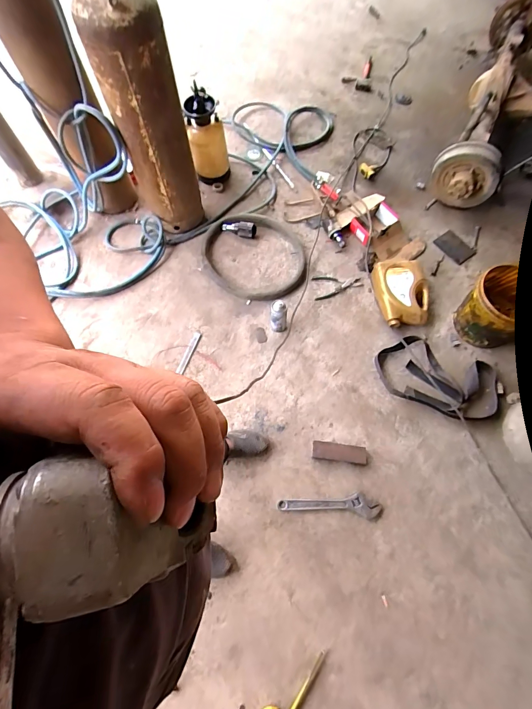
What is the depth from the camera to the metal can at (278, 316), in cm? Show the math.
Edges: (279, 299), (279, 332)
Physical span parallel to the image plane ≈ 14.3 cm
Span in pixels = 332 - 299 = 33 px
Focal length ≈ 360 px
Distance = focal length · physical span / span in pixels = 360 · 14.3 / 33 = 156.0 cm
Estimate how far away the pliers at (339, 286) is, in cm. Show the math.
Edges: (314, 300), (361, 278)
Physical span parallel to the image plane ≈ 24.4 cm
Span in pixels = √((361 - 314)² + (300 - 278)²) = 52 px
Distance = focal length · physical span / span in pixels = 360 · 24.4 / 52 = 168.9 cm
